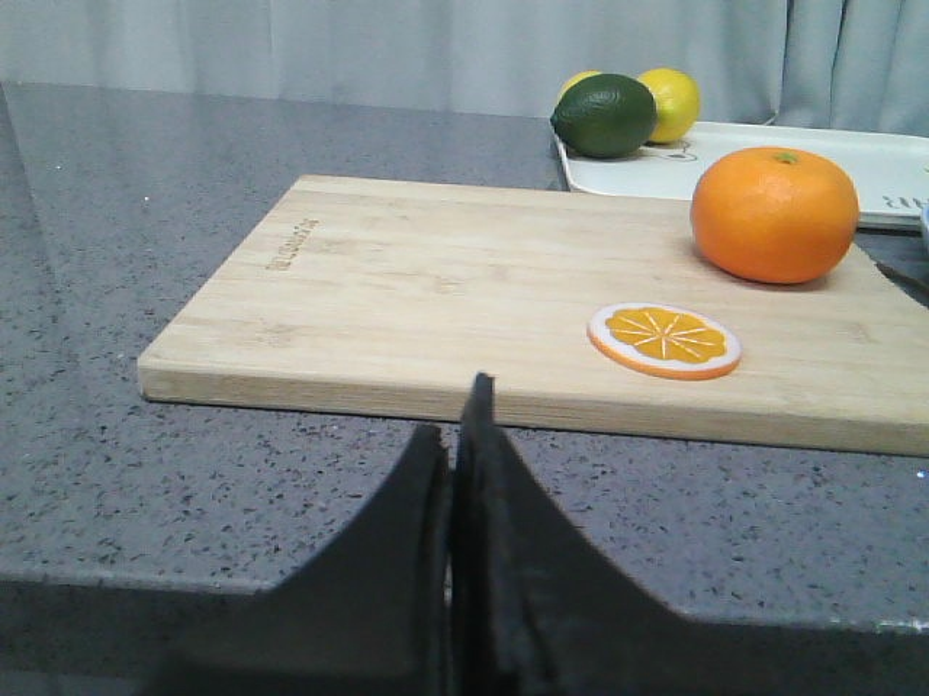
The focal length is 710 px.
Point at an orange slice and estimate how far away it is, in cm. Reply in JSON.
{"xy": [656, 340], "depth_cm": 27.8}
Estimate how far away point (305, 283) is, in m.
0.317
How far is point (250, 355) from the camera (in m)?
0.260
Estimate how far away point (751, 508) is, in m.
0.225
